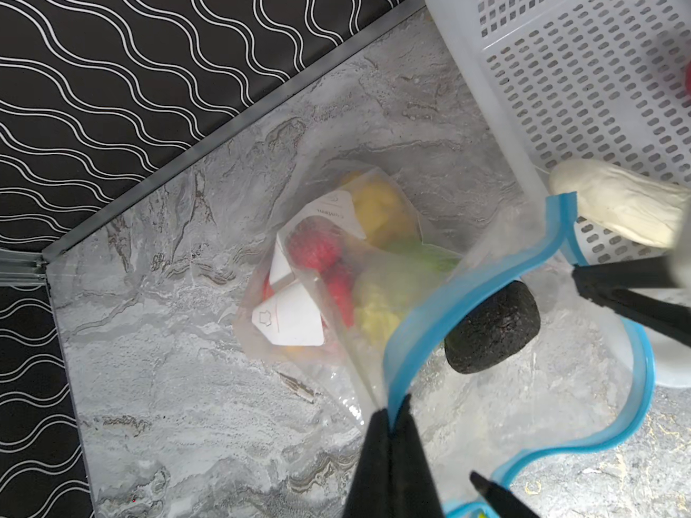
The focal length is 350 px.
Compare the depth of point x=563, y=60 and point x=297, y=61. Which is farther?
A) point x=563, y=60
B) point x=297, y=61
B) point x=297, y=61
Is point x=320, y=128 in excess of 1000 millimetres from the lens?
A) No
B) Yes
A) No
Need depth of point x=112, y=435 from the camera.
A) 485 millimetres
B) 82 millimetres
C) 148 millimetres
D) 268 millimetres
A) 485 millimetres
Give me the depth of point x=505, y=173.
A) 486 millimetres
B) 333 millimetres
C) 228 millimetres
B) 333 millimetres
